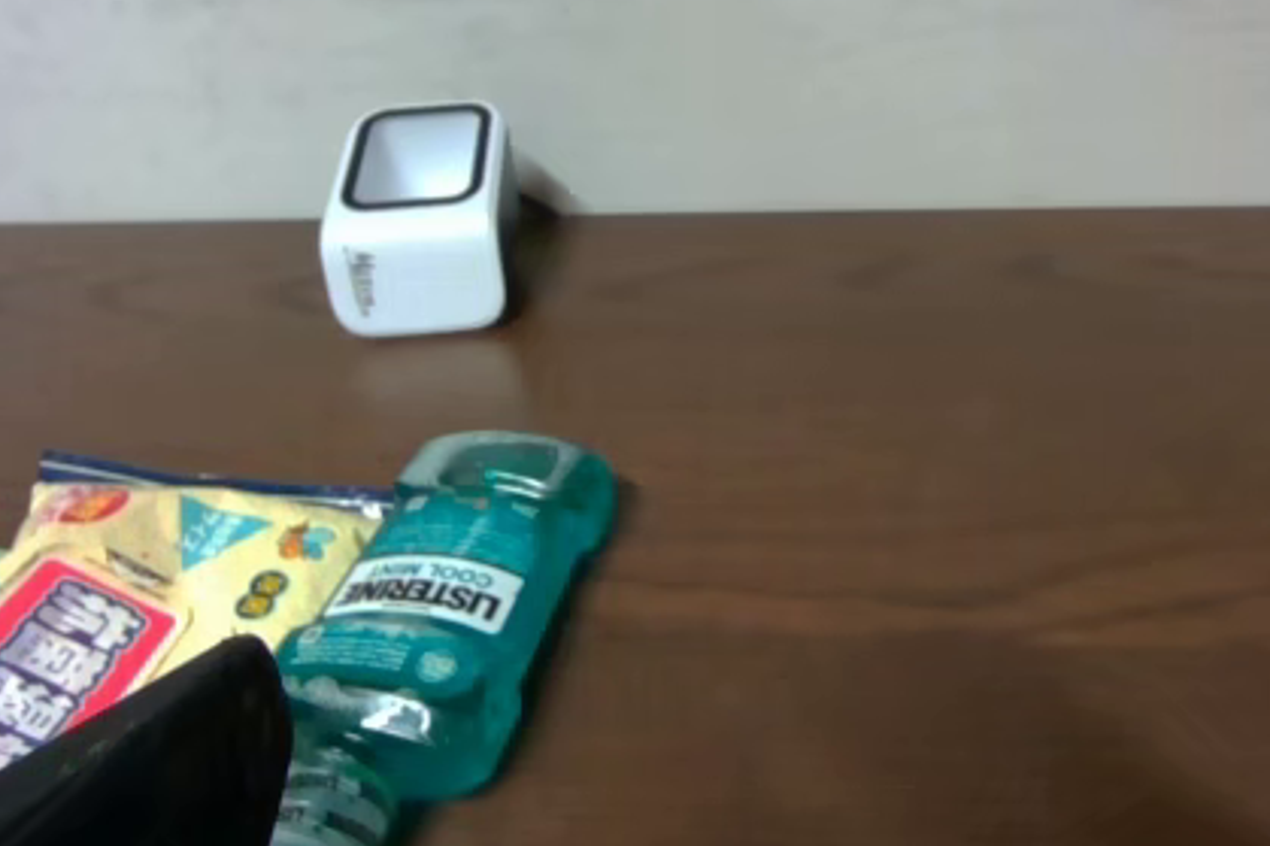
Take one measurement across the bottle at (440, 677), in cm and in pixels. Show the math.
Actual span ~ 6.3 cm
Edges: (316, 619), (519, 714)
Span in pixels = sqrt((519 - 316)**2 + (714 - 619)**2) = 224 px
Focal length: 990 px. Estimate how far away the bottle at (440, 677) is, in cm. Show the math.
Distance from the camera = focal length * actual span / span in pixels = 990 * 6.3 / 224 = 27.8 cm
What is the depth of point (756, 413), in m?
0.43
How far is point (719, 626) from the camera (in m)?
0.33
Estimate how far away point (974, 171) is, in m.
0.59
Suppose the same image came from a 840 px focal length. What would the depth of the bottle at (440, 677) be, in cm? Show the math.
Distance from the camera = focal length * actual span / span in pixels = 840 * 6.3 / 224 = 23.6 cm
